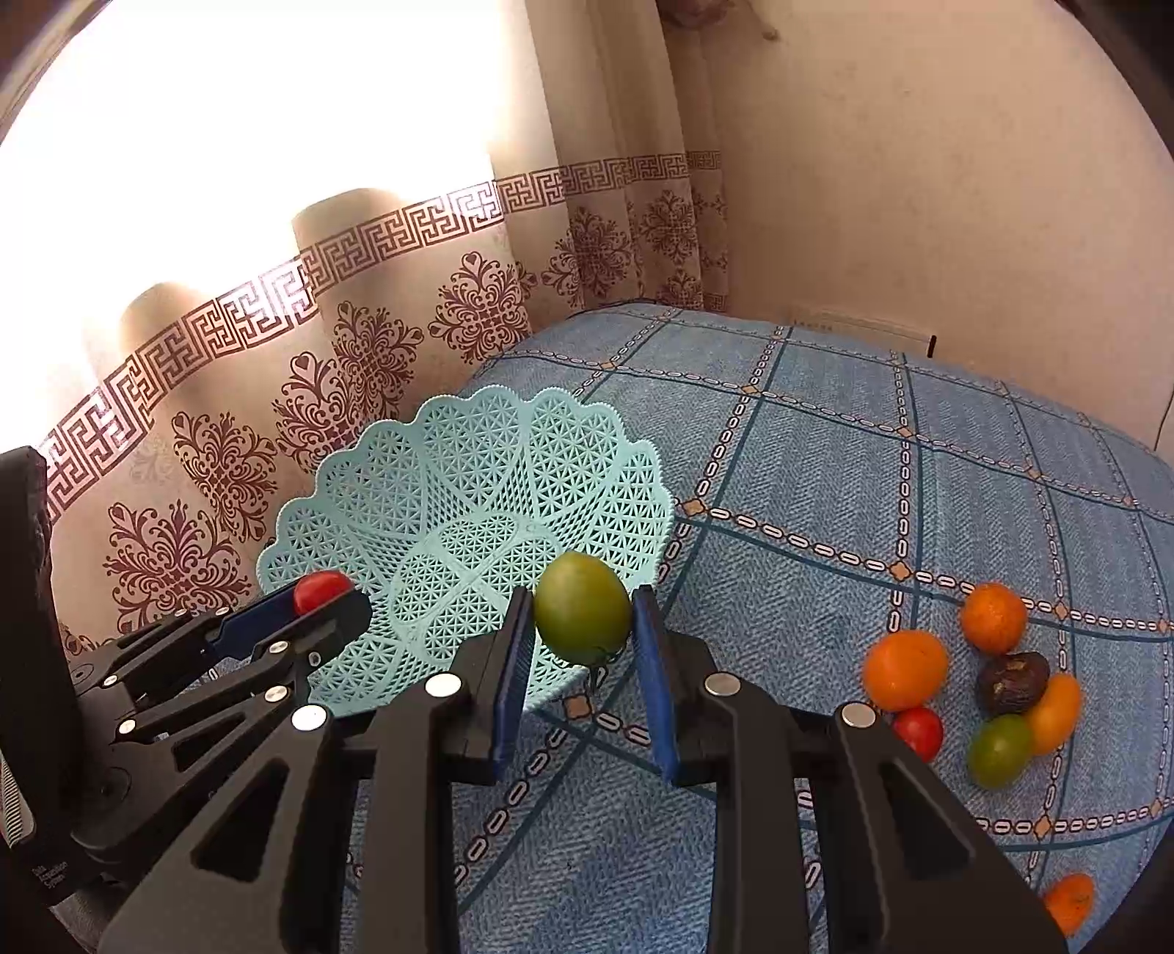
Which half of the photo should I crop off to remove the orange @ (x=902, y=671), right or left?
Right.
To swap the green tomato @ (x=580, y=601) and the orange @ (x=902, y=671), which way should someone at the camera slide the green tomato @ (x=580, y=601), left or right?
Right.
